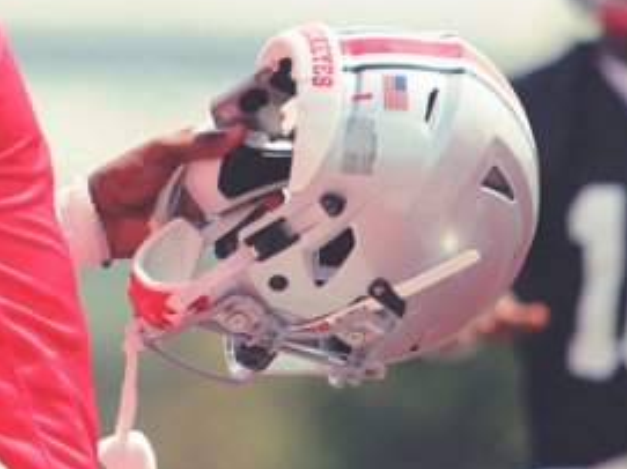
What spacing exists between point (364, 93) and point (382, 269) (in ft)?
0.84

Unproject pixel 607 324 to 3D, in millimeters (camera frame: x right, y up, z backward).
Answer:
(645, -198, -13306)

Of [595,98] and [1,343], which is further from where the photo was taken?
[595,98]

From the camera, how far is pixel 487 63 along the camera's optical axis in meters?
8.57

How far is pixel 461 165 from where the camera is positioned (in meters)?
8.33

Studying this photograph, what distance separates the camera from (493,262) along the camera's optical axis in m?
8.45

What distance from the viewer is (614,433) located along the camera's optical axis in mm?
13257

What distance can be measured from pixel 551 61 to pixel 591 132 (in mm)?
558

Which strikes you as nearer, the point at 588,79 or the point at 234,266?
the point at 234,266

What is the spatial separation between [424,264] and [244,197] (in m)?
0.27

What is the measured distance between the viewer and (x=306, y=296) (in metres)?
8.33

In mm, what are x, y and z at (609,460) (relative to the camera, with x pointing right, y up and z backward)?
(648, -497, -13273)

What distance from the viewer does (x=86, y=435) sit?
7.99 metres

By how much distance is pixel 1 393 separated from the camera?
7.73m

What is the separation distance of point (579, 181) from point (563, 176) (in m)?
0.05

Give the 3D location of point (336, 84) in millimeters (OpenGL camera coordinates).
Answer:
(31, 204, -8171)

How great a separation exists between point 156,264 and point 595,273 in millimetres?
4869

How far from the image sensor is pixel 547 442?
13.6m

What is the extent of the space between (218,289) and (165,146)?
1.21ft

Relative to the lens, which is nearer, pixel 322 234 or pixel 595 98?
pixel 322 234

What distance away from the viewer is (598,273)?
1335cm
